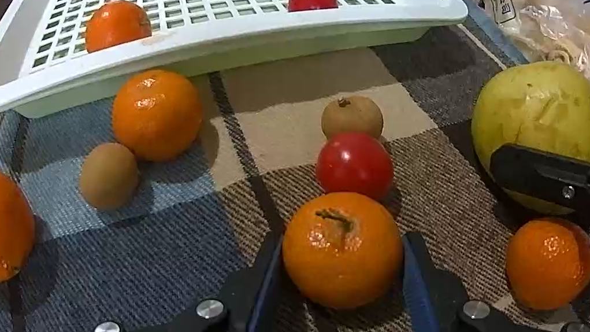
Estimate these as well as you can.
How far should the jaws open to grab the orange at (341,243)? 4 cm
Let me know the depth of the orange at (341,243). 10 cm
